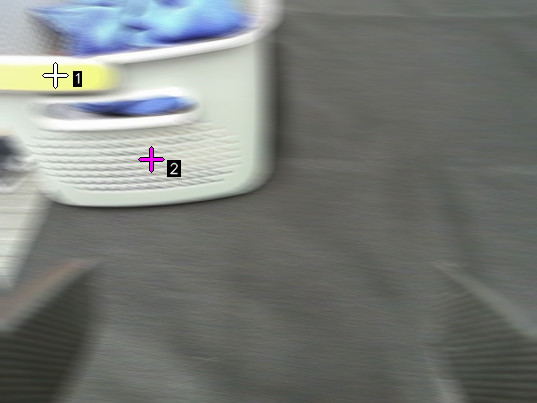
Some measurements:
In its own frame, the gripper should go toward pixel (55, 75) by 0.144 metres left and 0.039 metres up.
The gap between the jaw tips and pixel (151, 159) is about 0.292 metres.
